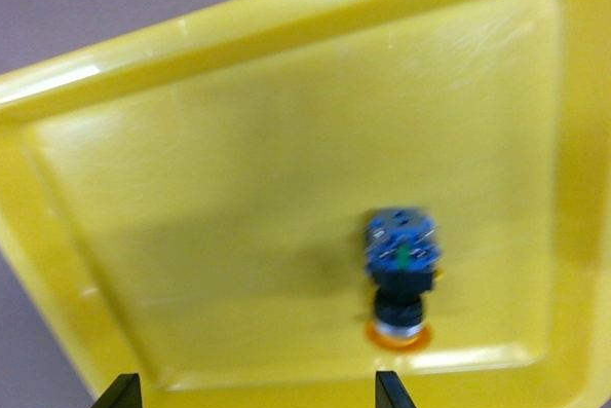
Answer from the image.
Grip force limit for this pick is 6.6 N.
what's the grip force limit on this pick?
The grip force limit is 6.6 N.
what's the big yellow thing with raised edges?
It's a shallow yellow tray or bin.
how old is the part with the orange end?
Can't tell its age from a photo.
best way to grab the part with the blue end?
close the jaws across its sides, gently
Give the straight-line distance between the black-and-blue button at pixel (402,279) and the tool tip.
0.090 m.
